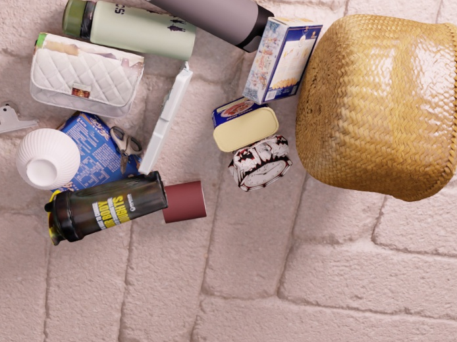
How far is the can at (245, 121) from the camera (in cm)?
112.3
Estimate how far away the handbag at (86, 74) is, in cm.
108.3
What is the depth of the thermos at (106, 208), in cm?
111.3
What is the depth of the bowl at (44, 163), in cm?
109.4
